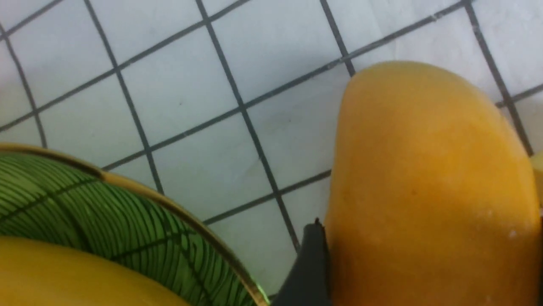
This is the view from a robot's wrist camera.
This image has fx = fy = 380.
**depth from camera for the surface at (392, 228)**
9.0 centimeters.

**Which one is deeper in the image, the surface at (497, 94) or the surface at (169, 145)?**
The surface at (169, 145).

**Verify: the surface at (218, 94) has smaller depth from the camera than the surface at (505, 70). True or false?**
False.

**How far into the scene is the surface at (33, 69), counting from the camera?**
20.2 centimeters.

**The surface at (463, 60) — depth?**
15.5 centimeters.

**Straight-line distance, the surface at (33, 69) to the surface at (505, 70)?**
22.3 centimeters.

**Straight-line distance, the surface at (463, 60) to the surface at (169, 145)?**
13.5 centimeters.

